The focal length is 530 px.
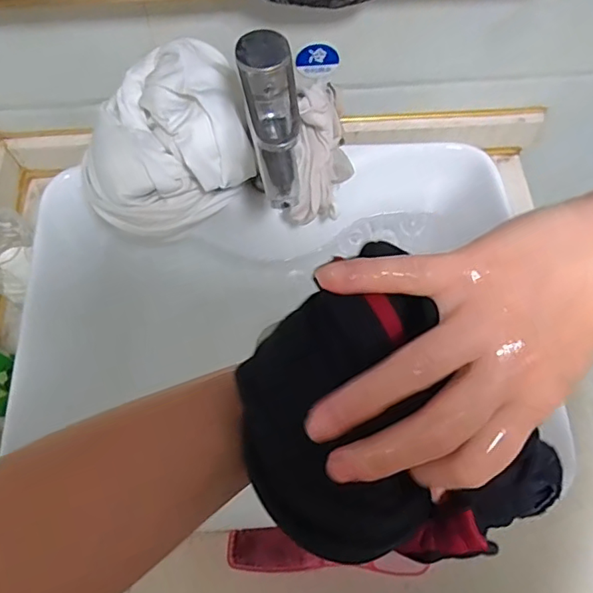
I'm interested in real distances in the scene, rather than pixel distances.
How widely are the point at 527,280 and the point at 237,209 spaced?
1.418ft

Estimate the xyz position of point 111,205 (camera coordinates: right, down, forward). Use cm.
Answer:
(-17.5, -8.6, 50.2)

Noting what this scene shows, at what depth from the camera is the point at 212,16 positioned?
1.801ft

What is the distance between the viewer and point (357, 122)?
26.84 inches

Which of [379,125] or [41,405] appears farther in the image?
[379,125]

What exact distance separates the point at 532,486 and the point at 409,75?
503mm

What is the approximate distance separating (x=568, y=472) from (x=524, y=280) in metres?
0.305

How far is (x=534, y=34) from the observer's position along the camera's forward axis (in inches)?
23.69

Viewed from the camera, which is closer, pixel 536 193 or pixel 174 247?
pixel 174 247

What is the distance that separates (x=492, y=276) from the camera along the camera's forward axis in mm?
205

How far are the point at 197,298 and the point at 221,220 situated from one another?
0.092m

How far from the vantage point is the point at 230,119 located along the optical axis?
478 mm

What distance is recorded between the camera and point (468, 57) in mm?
621

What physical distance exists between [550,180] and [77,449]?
0.817 m

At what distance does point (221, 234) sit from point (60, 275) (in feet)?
0.575

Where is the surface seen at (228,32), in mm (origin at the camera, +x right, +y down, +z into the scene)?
(-71, -276, 558)

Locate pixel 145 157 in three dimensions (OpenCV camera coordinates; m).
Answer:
(-0.136, -0.125, 0.481)

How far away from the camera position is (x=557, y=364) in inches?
7.97

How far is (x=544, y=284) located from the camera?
0.206 metres

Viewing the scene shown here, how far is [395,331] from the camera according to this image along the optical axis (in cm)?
22.3

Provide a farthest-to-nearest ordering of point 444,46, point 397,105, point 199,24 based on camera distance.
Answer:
point 397,105 → point 444,46 → point 199,24

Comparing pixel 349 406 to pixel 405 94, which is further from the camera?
pixel 405 94

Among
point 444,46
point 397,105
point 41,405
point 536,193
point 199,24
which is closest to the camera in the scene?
point 41,405
